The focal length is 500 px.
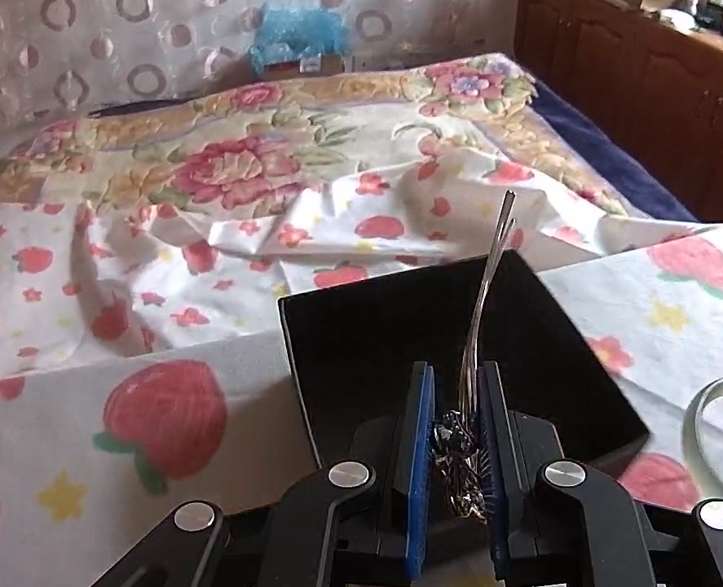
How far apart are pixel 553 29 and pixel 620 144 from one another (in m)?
0.59

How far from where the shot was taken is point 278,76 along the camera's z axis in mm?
1641

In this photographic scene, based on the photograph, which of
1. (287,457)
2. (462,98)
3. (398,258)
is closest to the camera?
(287,457)

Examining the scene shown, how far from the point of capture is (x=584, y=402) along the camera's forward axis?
20.8 centimetres

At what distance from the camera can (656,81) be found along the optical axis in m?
1.28

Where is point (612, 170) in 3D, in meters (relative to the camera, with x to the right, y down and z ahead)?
(0.524, -0.258, 0.939)

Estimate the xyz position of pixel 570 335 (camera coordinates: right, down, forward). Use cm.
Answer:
(9.5, 2.0, 21.7)

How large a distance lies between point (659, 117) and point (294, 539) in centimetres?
167.5

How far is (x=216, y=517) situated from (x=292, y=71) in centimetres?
178.5

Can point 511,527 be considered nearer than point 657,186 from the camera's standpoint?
Yes

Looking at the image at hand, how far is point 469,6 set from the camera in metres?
1.81

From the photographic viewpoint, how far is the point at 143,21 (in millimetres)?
1554

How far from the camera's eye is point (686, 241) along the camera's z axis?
0.34 meters

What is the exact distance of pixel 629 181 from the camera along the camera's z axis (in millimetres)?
903

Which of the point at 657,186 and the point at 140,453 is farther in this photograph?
the point at 657,186

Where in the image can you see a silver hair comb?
(469, 416)

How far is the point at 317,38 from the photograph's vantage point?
172.2 cm

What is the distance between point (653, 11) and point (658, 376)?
1.57 m
